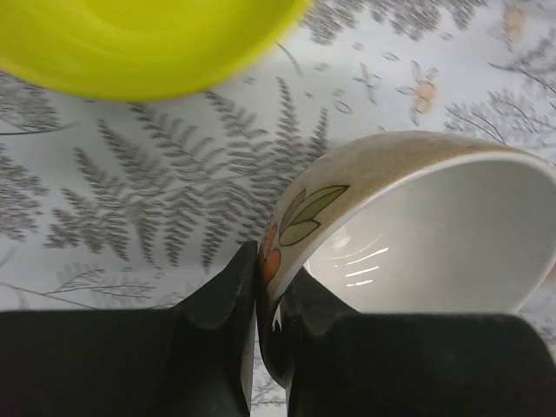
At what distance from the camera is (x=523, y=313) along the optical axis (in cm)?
25.1

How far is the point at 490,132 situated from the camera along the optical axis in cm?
20.0

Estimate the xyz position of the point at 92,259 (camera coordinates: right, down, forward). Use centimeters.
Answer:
(-9.3, 2.5, 17.7)

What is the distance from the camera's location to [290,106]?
17.3cm

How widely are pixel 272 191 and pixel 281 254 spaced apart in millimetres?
85

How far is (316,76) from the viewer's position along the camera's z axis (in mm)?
171

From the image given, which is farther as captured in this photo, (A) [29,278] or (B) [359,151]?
(A) [29,278]

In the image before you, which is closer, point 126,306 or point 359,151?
point 359,151

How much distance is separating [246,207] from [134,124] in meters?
0.069

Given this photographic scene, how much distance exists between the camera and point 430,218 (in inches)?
6.39

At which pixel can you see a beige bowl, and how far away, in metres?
(434, 226), 0.162 metres

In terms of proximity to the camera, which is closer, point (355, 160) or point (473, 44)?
point (355, 160)

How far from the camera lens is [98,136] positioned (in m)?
0.160

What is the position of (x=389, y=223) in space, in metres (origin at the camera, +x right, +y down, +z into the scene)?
(0.061, 0.006, 0.175)

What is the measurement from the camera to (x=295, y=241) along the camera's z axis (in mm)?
99

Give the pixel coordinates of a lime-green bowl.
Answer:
[148,44]

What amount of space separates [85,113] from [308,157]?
0.111m

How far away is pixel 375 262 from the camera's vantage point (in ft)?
0.599

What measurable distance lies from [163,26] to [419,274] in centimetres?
16.3
